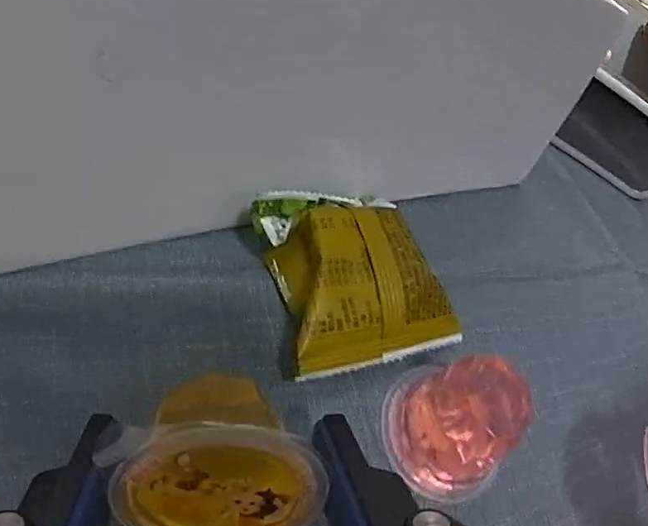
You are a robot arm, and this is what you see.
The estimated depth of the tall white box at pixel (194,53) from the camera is 113 millimeters.
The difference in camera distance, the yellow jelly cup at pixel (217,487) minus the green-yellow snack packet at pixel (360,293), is -54 millimeters.
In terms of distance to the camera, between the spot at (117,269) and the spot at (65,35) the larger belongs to the spot at (117,269).
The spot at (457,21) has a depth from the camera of 149 millimeters.
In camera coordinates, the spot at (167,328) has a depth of 144 millimeters.
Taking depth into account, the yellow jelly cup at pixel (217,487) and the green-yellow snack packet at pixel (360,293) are 73 millimeters apart.
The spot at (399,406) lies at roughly 153 millimeters from the camera.
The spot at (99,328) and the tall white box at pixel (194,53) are 82 millimeters apart.
